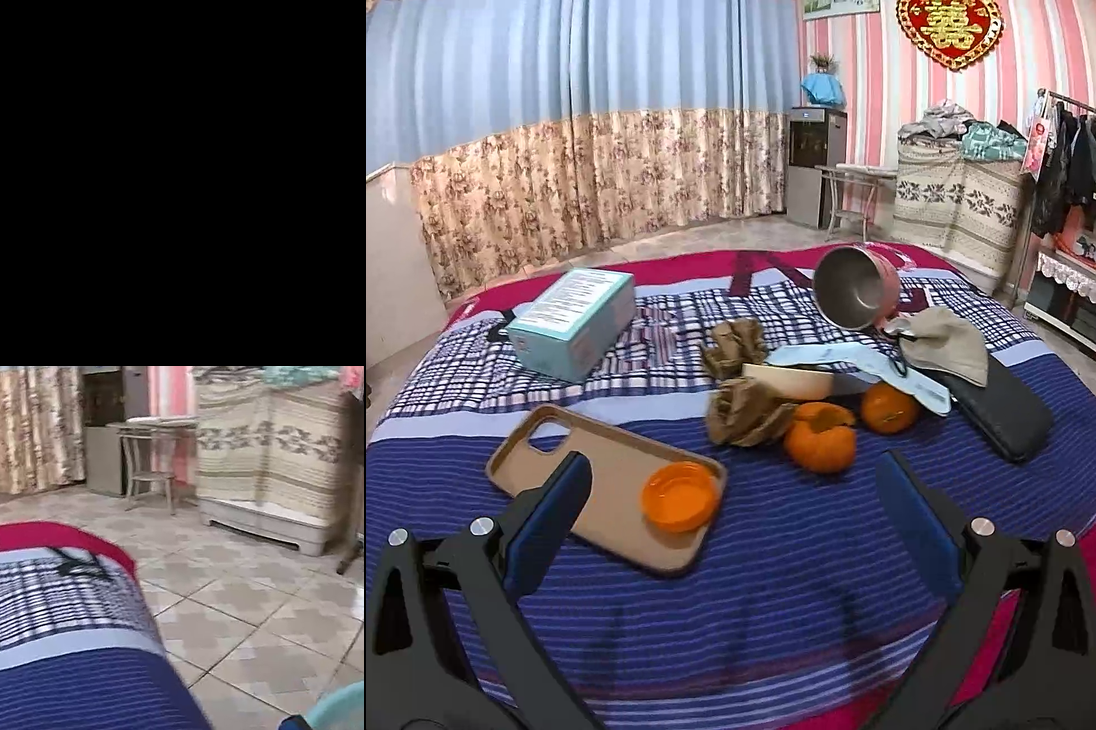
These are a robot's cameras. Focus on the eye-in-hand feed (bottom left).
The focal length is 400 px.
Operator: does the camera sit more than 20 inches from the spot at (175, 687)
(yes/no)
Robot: no
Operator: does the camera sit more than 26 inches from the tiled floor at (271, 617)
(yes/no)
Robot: yes
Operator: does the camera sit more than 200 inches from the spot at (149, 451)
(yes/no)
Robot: no
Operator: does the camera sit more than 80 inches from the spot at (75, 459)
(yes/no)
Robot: yes
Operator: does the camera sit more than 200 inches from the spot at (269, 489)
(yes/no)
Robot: no
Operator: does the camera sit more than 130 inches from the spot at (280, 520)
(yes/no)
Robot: no
